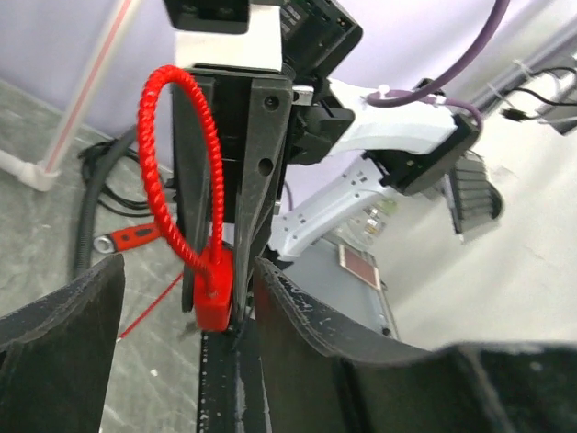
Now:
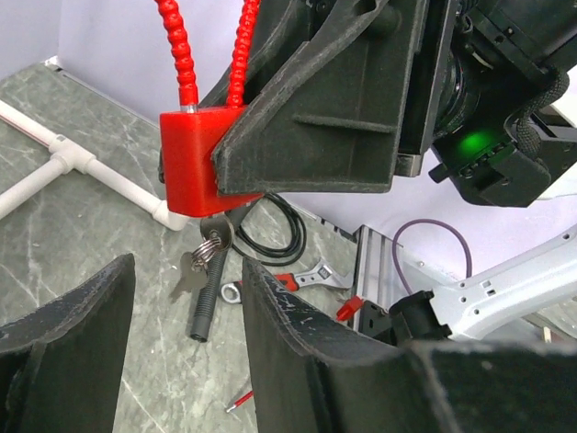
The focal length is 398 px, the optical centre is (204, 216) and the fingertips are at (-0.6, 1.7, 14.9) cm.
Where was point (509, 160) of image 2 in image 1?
[304, 138]
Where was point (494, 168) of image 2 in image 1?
[296, 145]
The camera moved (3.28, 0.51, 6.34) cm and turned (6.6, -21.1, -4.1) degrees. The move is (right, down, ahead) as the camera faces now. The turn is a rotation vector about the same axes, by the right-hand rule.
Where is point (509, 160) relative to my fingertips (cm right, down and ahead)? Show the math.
Match in image 1: (304, 138)
Lens distortion: too large to triangulate
Depth by eye ≈ 22.0 cm
Right of the camera ≈ 17.1 cm
Down from the camera ≈ -3.2 cm
From the fingertips = (right, down, depth) − fingertips = (17.1, -3.2, 22.0) − (-0.6, 1.7, 14.9) = (17.7, -4.9, 7.1) cm
Would the fingertips close on that exact spot? no
